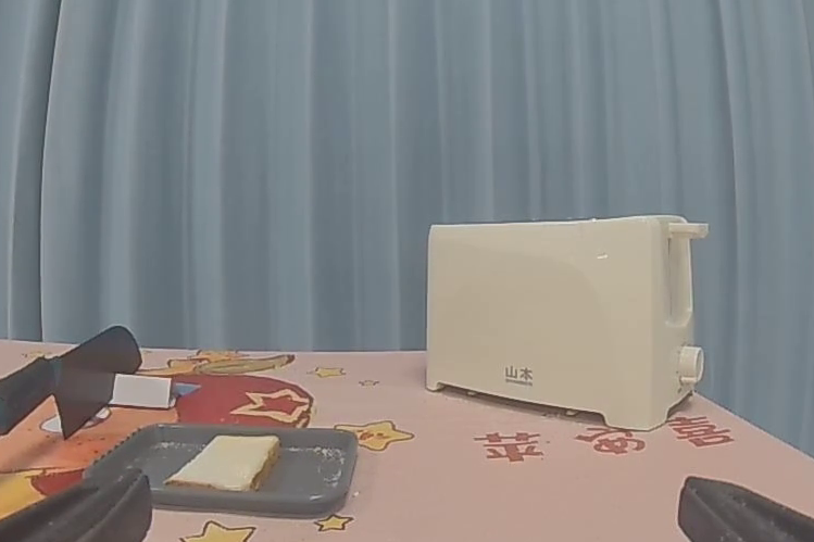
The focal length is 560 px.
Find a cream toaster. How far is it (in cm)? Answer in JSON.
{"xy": [575, 313], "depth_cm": 42.6}
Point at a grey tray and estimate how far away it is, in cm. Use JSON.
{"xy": [292, 499], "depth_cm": 28.1}
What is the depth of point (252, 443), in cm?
34.7
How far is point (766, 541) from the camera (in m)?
0.073
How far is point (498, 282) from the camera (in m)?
0.475
